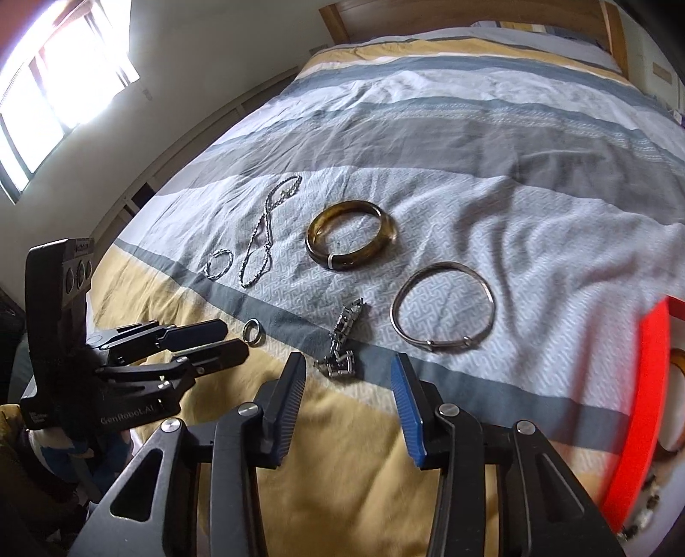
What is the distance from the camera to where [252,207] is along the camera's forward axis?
0.309m

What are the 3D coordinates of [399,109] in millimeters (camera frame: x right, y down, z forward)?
(87, -309, 365)

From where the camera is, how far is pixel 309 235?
232mm

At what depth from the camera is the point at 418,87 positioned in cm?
42.9

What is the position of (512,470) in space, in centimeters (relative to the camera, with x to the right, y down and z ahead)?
(4.8, 5.2, 5.3)

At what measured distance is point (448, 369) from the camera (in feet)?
0.454

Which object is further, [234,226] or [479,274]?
[234,226]

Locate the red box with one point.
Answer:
[642, 406]

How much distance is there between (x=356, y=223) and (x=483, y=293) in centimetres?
12.6

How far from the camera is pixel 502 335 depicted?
0.136 m

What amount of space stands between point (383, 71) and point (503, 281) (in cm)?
90.1

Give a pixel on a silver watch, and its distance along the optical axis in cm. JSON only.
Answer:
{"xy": [342, 342], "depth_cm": 17.1}

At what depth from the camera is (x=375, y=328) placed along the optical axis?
17.2 cm

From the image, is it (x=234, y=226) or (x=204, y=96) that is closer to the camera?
(x=234, y=226)

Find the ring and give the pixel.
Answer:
[253, 332]

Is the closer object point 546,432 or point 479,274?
point 546,432

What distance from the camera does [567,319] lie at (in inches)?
4.73

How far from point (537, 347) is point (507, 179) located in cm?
15.7

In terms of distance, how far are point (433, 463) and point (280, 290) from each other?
17.9cm

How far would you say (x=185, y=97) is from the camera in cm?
100.0
